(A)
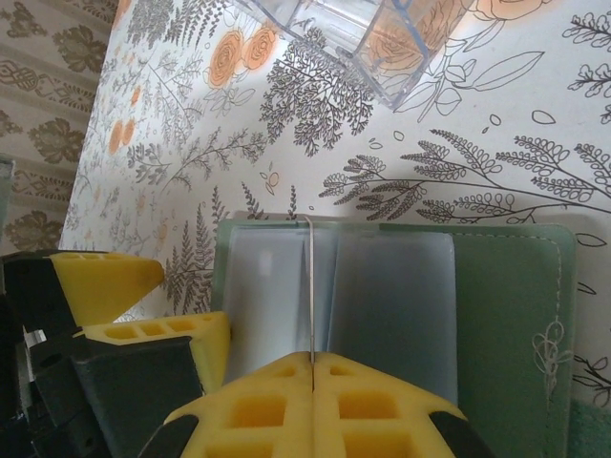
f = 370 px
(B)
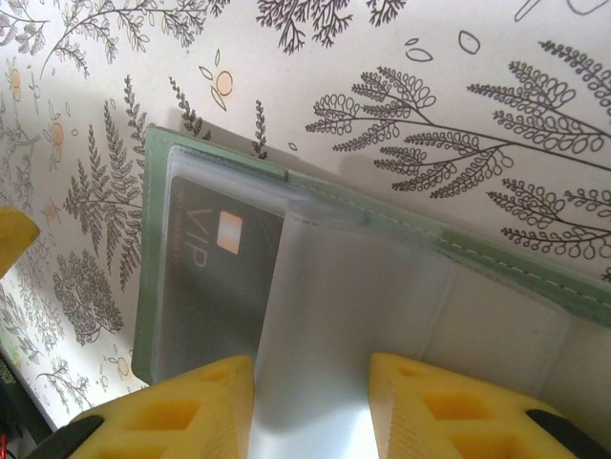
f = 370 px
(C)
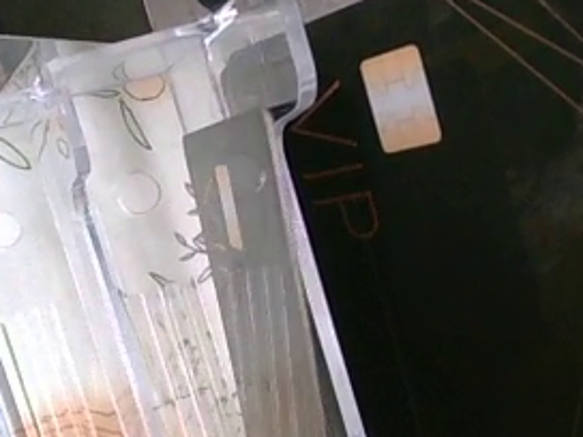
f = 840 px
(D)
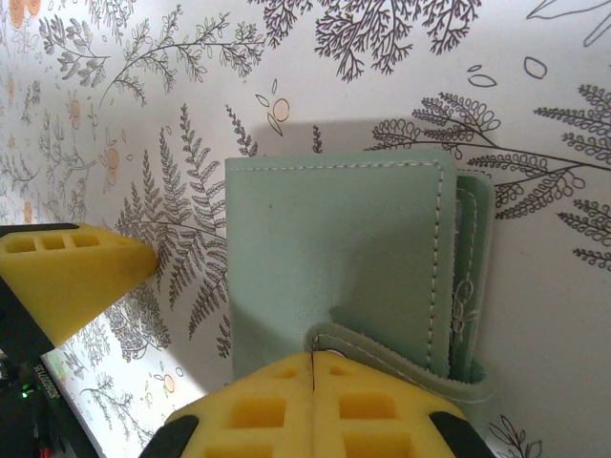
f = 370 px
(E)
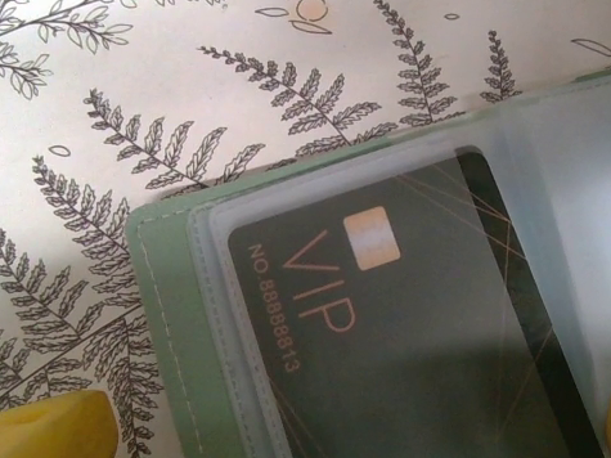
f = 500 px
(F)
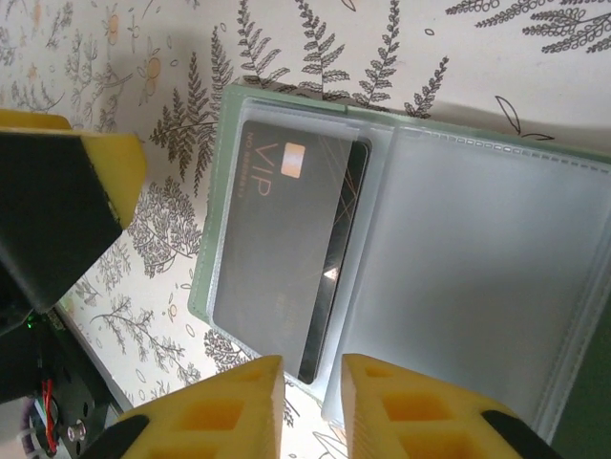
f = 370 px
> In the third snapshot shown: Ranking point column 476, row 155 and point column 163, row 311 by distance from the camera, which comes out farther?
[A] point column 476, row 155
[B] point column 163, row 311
B
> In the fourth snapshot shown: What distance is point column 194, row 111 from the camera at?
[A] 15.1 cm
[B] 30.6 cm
A
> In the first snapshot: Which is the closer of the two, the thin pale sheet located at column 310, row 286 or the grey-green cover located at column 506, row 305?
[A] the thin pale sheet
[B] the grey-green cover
B
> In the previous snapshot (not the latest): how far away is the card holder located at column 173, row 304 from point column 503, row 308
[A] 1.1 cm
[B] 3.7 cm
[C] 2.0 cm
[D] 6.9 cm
D
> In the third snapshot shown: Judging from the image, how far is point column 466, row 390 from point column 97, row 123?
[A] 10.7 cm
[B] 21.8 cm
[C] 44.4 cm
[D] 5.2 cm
A
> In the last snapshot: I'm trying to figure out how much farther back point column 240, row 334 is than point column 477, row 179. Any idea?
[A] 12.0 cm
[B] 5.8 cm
B
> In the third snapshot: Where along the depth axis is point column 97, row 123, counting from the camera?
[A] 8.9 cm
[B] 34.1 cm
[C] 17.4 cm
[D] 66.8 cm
C
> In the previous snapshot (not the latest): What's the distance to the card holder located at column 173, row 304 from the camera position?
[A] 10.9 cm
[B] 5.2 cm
A
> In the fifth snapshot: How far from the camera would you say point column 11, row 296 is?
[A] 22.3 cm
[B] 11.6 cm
B
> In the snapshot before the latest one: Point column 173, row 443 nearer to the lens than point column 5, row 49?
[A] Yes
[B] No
A
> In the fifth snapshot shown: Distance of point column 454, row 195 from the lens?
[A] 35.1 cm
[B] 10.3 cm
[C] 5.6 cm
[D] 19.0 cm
B
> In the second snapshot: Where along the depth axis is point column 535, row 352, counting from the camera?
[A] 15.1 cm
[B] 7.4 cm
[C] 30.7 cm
B
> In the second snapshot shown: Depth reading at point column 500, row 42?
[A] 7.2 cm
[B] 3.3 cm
A
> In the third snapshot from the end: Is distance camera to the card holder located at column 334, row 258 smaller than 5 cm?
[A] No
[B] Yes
A
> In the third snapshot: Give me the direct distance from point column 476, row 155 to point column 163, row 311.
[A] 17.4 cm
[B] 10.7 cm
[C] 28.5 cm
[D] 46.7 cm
B
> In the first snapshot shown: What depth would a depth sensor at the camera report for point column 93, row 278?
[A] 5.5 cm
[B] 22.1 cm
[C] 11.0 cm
B
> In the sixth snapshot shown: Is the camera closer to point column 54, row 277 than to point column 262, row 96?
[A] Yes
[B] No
A
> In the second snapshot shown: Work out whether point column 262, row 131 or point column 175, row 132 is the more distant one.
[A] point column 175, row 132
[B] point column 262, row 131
A
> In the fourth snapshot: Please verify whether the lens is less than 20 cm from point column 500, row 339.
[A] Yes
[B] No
A
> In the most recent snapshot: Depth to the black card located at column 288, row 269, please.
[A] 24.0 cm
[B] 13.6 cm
B
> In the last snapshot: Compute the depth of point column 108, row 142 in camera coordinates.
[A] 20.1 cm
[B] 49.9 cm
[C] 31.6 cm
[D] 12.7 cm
D
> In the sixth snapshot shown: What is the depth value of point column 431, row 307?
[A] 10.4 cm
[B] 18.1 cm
A
